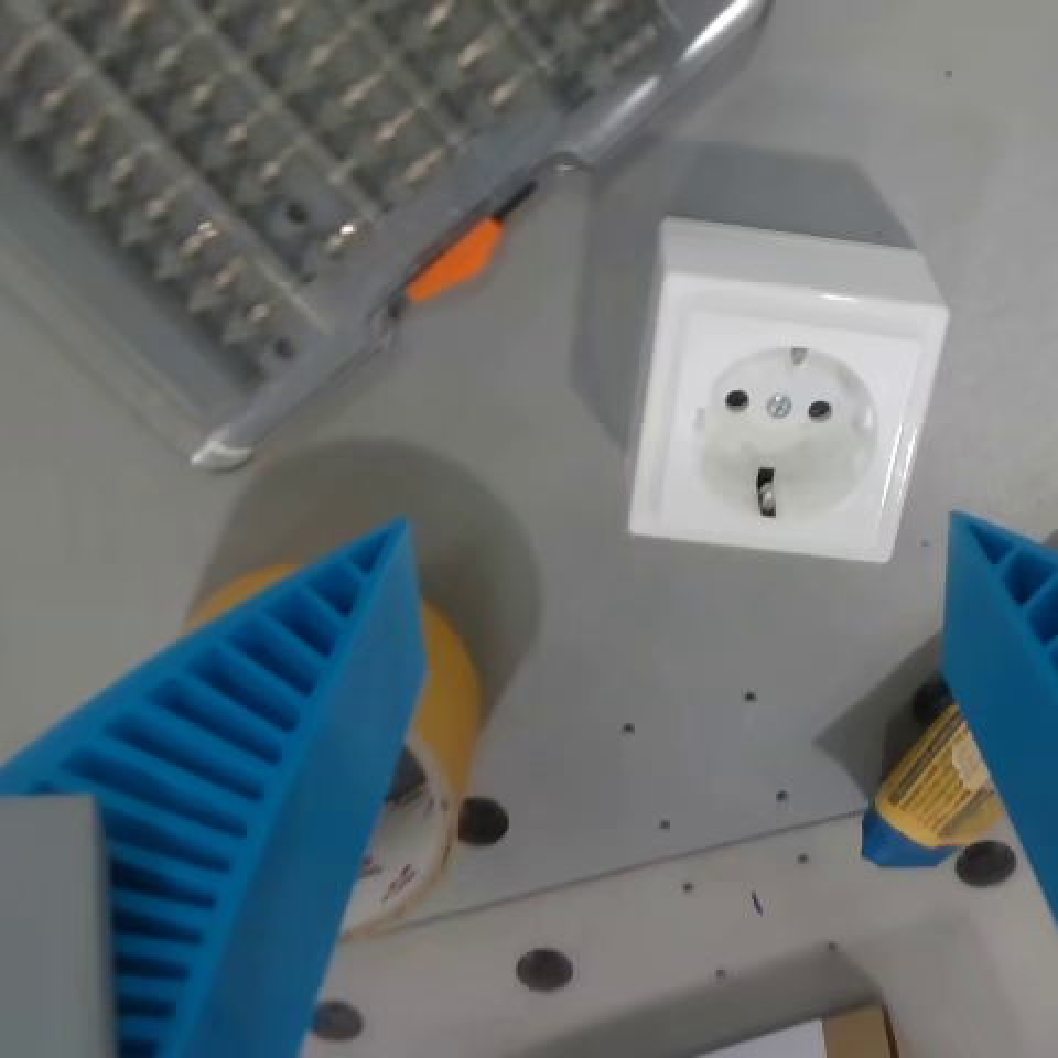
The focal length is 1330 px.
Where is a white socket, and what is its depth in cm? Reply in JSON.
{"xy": [794, 342], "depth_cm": 27.9}
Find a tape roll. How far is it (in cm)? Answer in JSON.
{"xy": [417, 827], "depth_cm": 36.2}
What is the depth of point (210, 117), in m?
0.288
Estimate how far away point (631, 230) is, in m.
0.316
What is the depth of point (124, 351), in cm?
30.8
